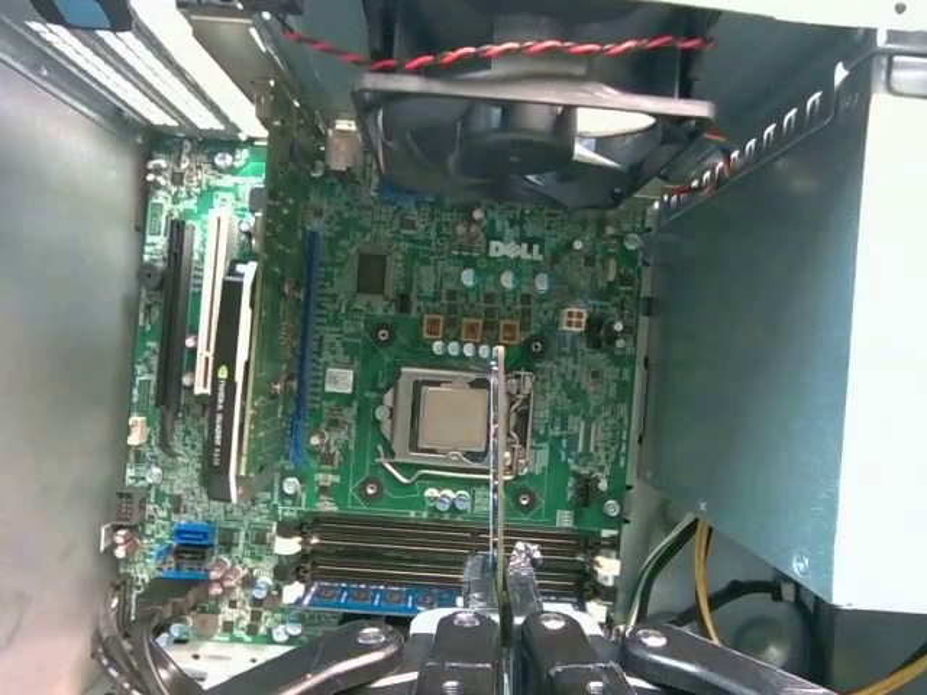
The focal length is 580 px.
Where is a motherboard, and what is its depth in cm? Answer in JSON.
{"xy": [326, 310], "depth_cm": 28.1}
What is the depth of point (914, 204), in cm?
14.2
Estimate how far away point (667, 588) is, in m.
0.295
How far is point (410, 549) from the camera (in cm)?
27.6
